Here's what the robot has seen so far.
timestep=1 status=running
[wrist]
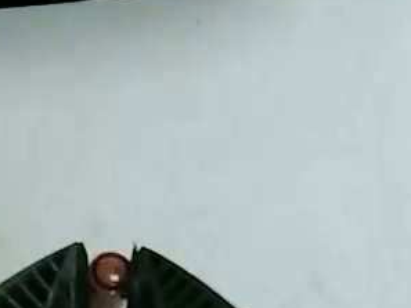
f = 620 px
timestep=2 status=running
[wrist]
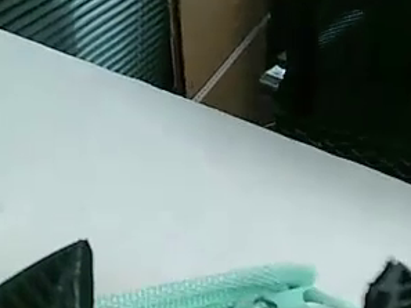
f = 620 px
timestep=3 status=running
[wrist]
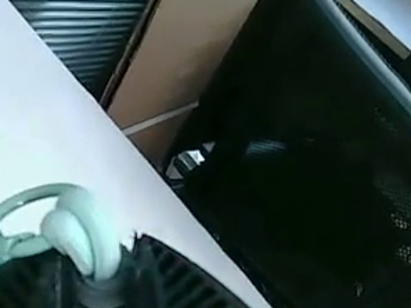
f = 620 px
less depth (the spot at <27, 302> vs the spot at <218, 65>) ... The spot at <27, 302>
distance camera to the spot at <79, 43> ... 1.240 m
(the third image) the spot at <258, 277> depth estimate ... 0.728 m
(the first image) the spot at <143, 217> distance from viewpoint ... 0.365 m
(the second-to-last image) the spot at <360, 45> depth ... 0.637 m
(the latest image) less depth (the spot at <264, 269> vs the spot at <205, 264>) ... The spot at <205, 264>
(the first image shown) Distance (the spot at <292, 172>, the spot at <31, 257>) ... 0.162 m
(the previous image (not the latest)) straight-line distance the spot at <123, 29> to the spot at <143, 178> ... 0.799 m
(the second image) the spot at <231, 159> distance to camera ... 0.528 m
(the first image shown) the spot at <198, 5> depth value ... 0.423 m
